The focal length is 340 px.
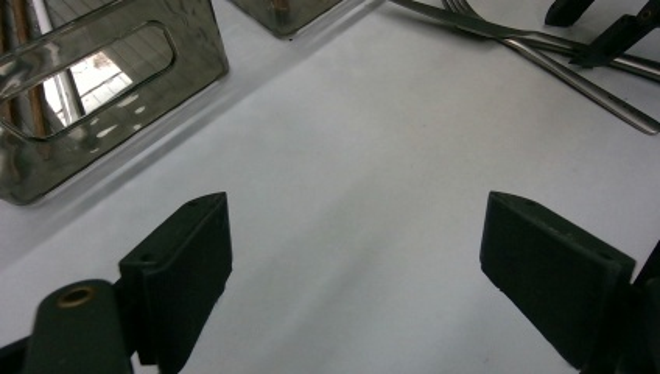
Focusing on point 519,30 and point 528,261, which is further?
point 519,30

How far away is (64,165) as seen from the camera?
187mm

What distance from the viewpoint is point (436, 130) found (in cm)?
22.0

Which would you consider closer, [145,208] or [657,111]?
[145,208]

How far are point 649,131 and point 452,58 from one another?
0.452 ft

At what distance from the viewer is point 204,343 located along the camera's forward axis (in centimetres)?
16.3

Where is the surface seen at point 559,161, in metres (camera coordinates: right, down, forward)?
(0.146, -0.017, 0.213)

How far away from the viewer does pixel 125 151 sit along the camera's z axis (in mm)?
206

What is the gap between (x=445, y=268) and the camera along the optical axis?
18.2 cm

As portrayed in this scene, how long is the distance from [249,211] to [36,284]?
0.368 ft

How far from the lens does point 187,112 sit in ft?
0.72

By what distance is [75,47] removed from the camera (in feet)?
0.49

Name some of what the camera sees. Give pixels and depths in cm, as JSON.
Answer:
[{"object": "bin wall", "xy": [94, 133], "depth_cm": 18.7}]

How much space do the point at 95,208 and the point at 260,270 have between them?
0.334 feet

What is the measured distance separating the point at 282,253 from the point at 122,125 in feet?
0.40

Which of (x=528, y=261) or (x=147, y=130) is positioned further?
(x=147, y=130)

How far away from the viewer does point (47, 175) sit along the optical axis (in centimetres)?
18.3

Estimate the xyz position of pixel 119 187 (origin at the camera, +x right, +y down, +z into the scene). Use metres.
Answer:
(-0.123, 0.000, 0.196)
